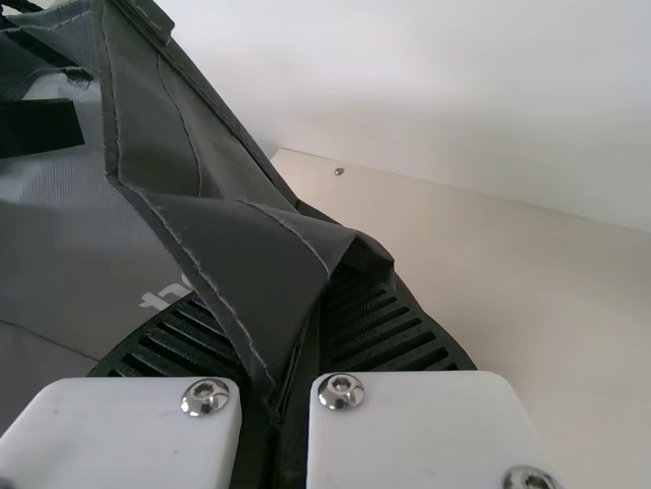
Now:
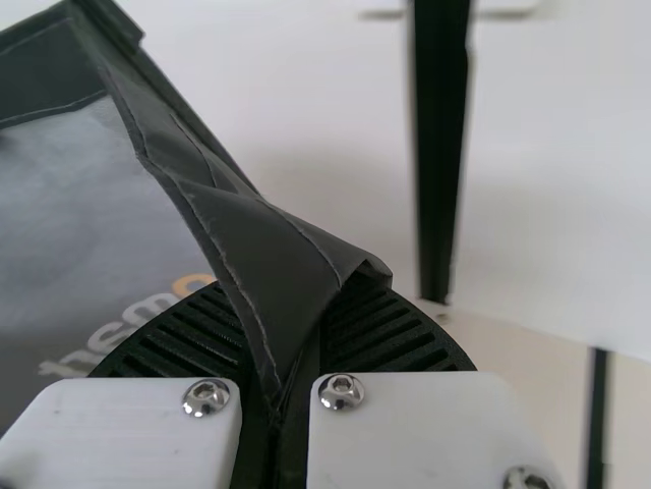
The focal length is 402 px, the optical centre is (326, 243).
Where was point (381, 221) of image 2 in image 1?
[622, 118]
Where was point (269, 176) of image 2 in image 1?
[453, 72]
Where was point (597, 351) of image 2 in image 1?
out of view
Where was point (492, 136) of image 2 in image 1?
out of view
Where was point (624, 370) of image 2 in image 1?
out of view
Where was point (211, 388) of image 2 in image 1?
on the gripper
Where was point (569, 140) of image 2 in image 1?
out of view
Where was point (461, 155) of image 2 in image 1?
out of view
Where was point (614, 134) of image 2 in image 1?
out of view
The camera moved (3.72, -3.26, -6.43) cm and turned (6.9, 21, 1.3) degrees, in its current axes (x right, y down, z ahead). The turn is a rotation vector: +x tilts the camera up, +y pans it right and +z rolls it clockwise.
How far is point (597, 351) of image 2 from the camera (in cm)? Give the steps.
In image 1: out of view, so can't triangulate
Estimated depth ≈ 43.1 cm
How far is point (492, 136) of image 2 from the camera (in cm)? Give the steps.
In image 1: out of view, so can't triangulate
Estimated depth ≈ 28.4 cm
